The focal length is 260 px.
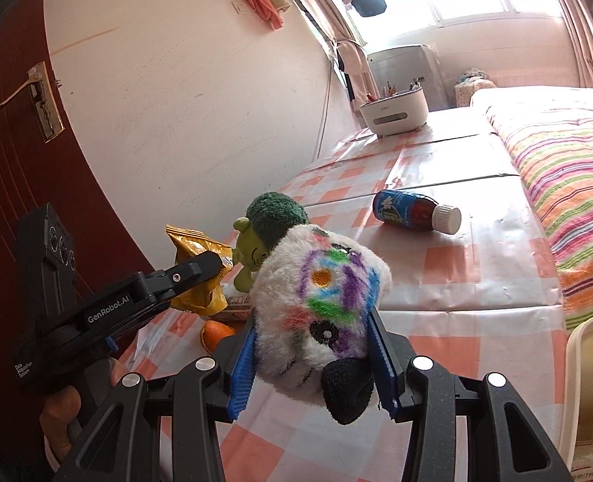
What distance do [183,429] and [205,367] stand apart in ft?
0.088

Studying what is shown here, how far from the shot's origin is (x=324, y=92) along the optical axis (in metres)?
1.270

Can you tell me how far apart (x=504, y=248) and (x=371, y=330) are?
19.2 centimetres

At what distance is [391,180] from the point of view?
432 millimetres

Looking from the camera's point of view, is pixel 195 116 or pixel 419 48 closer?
pixel 195 116

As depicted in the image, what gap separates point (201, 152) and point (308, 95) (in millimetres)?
718

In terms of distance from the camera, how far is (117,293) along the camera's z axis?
0.347 feet

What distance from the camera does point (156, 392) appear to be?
0.215 ft

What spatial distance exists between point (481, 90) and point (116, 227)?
5.180 ft

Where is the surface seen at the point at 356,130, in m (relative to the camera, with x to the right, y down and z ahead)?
(0.366, -0.703, 1.496)

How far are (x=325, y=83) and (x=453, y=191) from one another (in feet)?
4.252

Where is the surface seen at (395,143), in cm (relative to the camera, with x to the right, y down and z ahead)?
(26.1, -26.5, 62.1)

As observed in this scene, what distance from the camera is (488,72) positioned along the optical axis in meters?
1.459

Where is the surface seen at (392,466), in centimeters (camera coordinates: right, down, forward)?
(5.3, 12.9, 9.7)

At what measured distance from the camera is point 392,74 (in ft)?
5.323

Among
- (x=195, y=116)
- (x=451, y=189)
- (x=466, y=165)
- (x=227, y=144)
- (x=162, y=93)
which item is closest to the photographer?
(x=451, y=189)

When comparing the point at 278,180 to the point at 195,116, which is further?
the point at 278,180

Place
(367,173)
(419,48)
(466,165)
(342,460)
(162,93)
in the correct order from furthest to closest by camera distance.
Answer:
(419,48) → (162,93) → (367,173) → (466,165) → (342,460)

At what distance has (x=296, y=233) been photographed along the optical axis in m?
0.131

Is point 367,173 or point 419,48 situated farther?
point 419,48

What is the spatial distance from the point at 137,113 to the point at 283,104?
640mm

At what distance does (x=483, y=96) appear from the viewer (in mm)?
813

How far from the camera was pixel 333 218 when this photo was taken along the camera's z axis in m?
0.405
